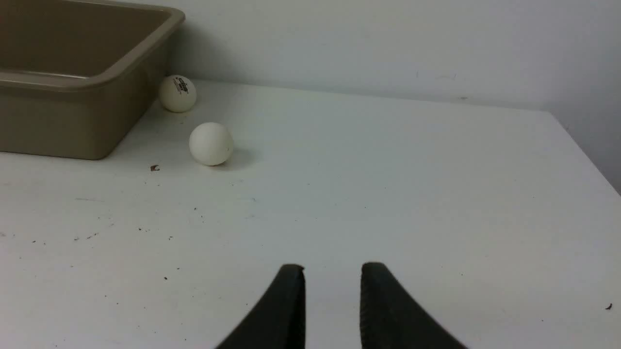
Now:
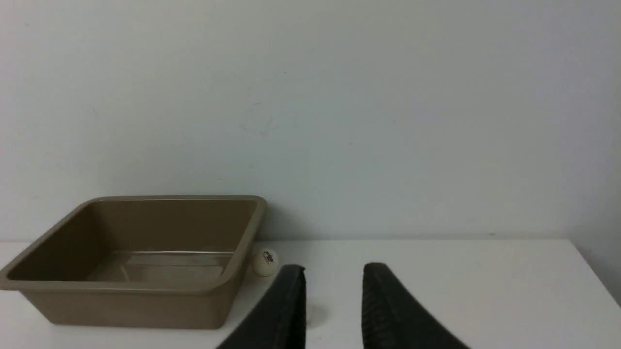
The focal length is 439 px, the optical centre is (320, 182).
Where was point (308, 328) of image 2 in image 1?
[226, 170]
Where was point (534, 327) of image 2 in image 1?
[506, 188]
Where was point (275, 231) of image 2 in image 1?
[195, 66]
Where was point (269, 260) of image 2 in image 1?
[183, 88]
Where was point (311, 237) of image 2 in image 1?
[242, 80]
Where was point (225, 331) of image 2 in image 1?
[110, 165]
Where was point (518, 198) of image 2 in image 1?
[500, 53]
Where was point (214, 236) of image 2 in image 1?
[112, 60]
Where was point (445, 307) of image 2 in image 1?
[402, 161]
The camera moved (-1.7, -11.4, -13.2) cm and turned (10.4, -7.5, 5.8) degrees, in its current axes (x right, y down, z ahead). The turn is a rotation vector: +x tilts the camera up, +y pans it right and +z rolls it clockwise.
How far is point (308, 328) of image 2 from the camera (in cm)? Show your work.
In image 1: (226, 170)
Lens distortion: small
Corrected for the turn = (226, 170) rotated by (-10.4, 7.5, -5.8) degrees = (287, 256)
Disparity in y = 256 - 328 = -72 px
Pixels from centre = 256 - 182 = 74 px
Depth = (focal length · move down - pixels from centre · move ahead) / disparity = (439 · (-11.4) - 74 · (-13.2)) / (-72) = (-5004.6 - (-976.8)) / (-72) = -4027.8 / (-72) = 55.9 cm
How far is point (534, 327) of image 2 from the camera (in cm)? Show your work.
In image 1: (506, 188)
Lens distortion: small
Corrected for the turn = (506, 188) rotated by (-10.4, 7.5, -5.8) degrees = (586, 248)
Disparity in y = 248 - 327 = -79 px
Pixels from centre = 248 - 182 = 66 px
Depth = (focal length · move down - pixels from centre · move ahead) / disparity = (439 · (-11.4) - 66 · (-13.2)) / (-79) = (-5004.6 - (-871.2)) / (-79) = -4133.4 / (-79) = 52.3 cm
